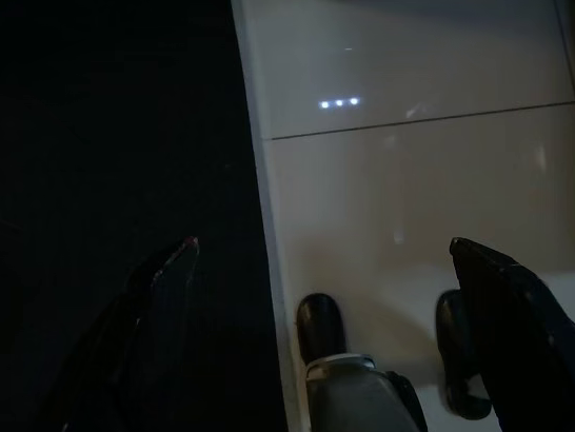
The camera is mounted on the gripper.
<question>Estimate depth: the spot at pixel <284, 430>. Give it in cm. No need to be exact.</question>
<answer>64</answer>
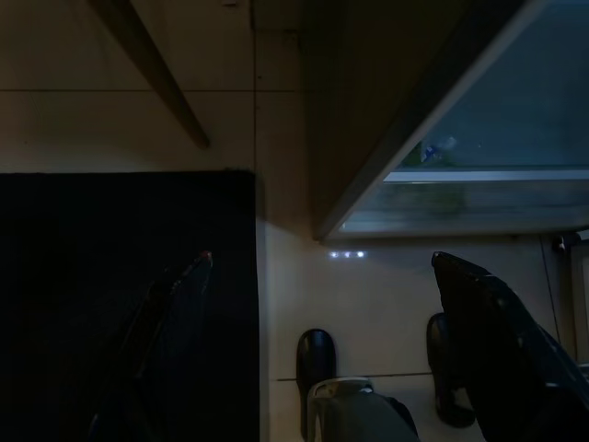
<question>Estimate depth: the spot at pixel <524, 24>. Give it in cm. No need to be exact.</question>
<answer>15</answer>
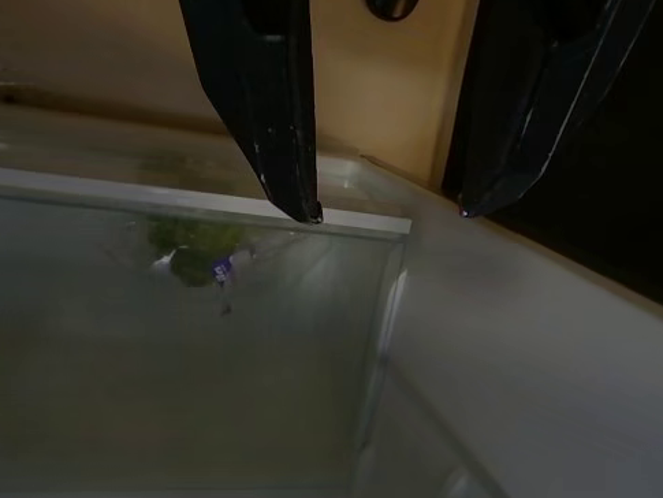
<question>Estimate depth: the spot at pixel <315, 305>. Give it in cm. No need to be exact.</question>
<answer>48</answer>
